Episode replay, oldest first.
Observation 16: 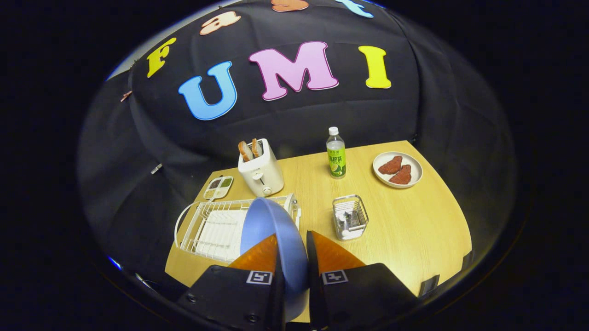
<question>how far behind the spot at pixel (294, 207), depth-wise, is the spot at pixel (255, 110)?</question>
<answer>13.6 cm.</answer>
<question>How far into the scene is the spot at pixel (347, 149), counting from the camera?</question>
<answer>69.0 cm.</answer>
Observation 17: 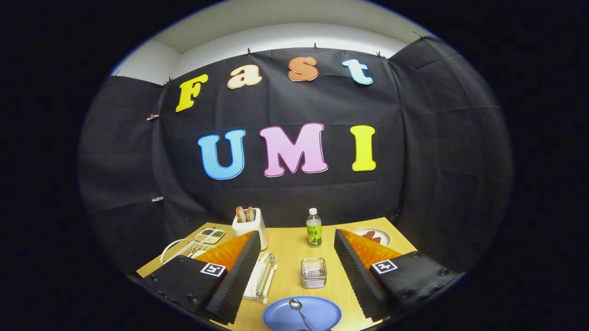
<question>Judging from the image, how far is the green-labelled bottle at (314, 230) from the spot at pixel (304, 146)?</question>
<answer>47.5 cm.</answer>
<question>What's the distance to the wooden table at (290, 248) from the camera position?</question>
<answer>57.7 cm.</answer>
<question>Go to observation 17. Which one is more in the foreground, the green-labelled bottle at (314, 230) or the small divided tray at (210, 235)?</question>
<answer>The green-labelled bottle.</answer>
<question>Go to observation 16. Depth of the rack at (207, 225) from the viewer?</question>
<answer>45.5 cm.</answer>
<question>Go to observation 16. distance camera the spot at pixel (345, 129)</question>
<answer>70.2 cm.</answer>
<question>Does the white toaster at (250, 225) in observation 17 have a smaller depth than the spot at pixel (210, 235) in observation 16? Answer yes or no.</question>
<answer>No.</answer>
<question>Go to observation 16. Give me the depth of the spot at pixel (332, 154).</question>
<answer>47.5 cm.</answer>
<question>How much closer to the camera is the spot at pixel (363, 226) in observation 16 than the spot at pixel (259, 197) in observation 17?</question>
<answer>50.4 cm.</answer>
